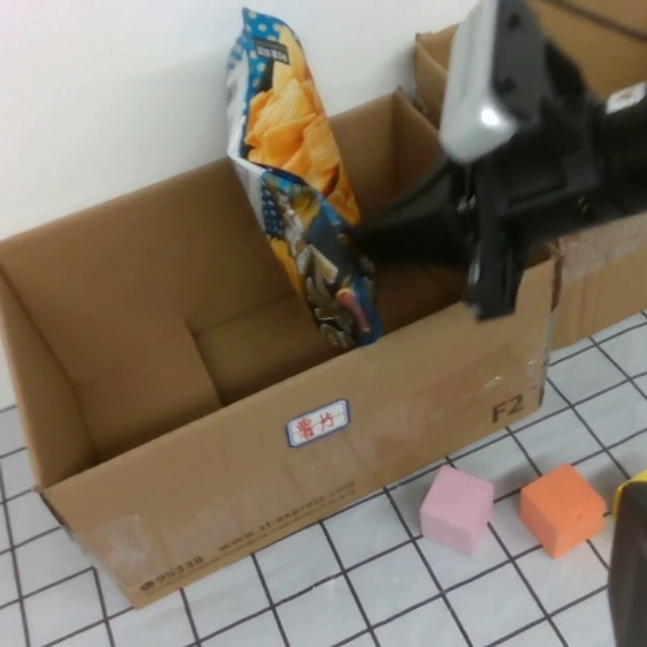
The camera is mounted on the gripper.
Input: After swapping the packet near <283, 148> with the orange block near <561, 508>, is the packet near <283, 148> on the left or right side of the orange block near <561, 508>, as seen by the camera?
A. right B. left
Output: A.
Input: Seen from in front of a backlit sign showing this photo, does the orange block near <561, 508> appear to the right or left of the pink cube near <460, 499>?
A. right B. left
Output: A.
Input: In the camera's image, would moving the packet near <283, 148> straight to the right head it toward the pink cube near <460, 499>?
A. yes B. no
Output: A.
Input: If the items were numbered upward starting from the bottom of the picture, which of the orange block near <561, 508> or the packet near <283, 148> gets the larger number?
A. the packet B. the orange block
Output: A.
